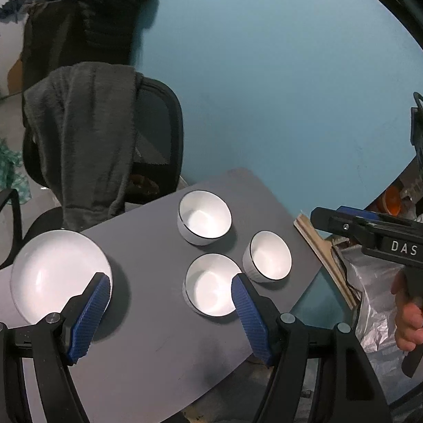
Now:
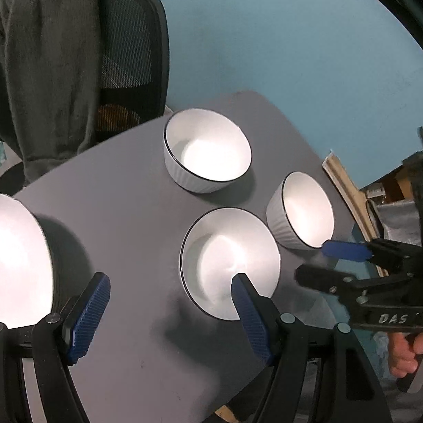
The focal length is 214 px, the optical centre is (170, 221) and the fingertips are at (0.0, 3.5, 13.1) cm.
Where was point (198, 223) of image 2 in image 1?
[194, 263]
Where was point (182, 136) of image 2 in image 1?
[189, 208]
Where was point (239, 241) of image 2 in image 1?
[222, 276]
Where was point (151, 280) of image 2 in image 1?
[166, 296]
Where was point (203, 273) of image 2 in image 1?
[198, 294]
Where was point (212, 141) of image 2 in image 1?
[207, 211]
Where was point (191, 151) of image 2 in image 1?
[193, 217]
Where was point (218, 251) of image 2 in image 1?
[208, 281]
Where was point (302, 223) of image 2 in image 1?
[268, 265]
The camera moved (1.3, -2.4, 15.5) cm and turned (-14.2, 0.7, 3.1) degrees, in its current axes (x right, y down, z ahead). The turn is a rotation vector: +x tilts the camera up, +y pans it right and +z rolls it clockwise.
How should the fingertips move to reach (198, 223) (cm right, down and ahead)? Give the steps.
Match in image 1: (194, 263)
Lens distortion: too large to triangulate
Depth ≈ 20.3 cm
Right of the camera = (x − centre x) × depth ÷ focal length = (198 − 170) × 20.3 ÷ 214 = 2.7 cm
Down from the camera = (y − centre y) × depth ÷ focal length = (223 − 221) × 20.3 ÷ 214 = 0.2 cm
From the fingertips = (right, down, depth) − fingertips = (2.7, 0.2, 20.3) − (0.0, 3.5, 13.1) = (2.7, -3.3, 7.2) cm
Would the fingertips close on that exact spot? no
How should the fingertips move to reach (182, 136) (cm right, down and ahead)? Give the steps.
Match in image 1: (189, 208)
Lens distortion: too large to triangulate
Depth ≈ 26.4 cm
Right of the camera ≈ 1.5 cm
Down from the camera ≈ -11.0 cm
From the fingertips = (right, down, depth) − fingertips = (1.5, -11.0, 26.4) − (0.0, 3.5, 13.1) = (1.5, -14.5, 13.3) cm
Would the fingertips close on that exact spot? no
